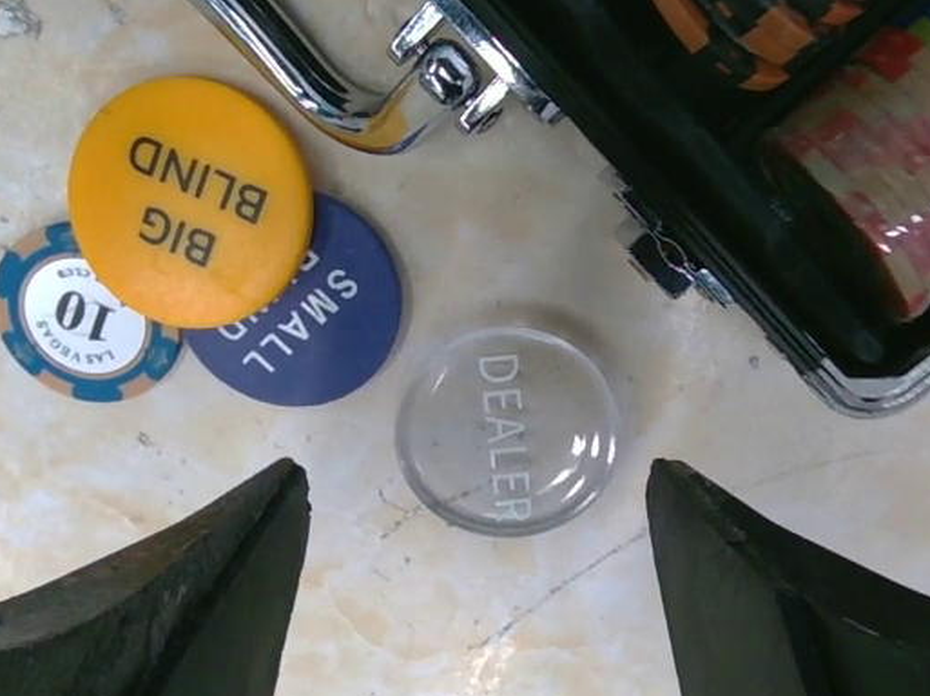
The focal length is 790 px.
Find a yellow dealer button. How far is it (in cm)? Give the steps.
Position in the image: (189, 182)
Endpoints: (191, 78), (191, 327)
Span in the image = 327 - 78 = 249 px
Physical span ≈ 4.8 cm
Distance = focal length · physical span / span in the image = 790 · 4.8 / 249 = 15.2 cm
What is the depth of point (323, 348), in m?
0.168
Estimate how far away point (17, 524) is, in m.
0.189
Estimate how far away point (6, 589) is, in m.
0.195
